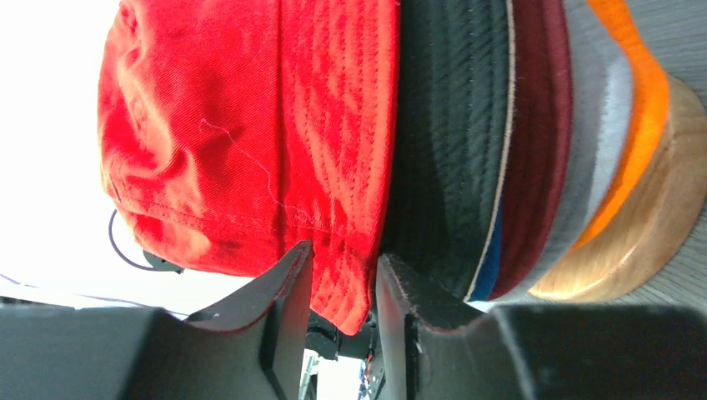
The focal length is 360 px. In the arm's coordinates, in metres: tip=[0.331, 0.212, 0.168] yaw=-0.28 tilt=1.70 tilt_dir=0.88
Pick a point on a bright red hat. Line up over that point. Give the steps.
Bright red hat: pixel (246, 87)
Spot straight below the gripper: (341, 248)
Gap right in the picture: about 0.048 m, ignoring height (the point only appears left of the landing spot because of the viewpoint)
Gap up in the picture: about 0.017 m
Picture right, in the arm's axes = (cos(yaw), sin(yaw)) = (cos(-0.28), sin(-0.28)) = (0.961, -0.276)
Picture up, in the arm's axes = (-sin(yaw), cos(yaw)) = (0.276, 0.961)
Move = gap right * picture right + gap up * picture up = 0.048 * (0.961, -0.276) + 0.017 * (0.276, 0.961) = (0.051, 0.003) m
Target = tip + move = (0.331, 0.212) + (0.051, 0.003) = (0.382, 0.215) m
Distance to move = sqrt(0.051^2 + 0.003^2) = 0.051 m
Lined up to begin with (within 0.02 m)? 0.051 >= 0.02, so no
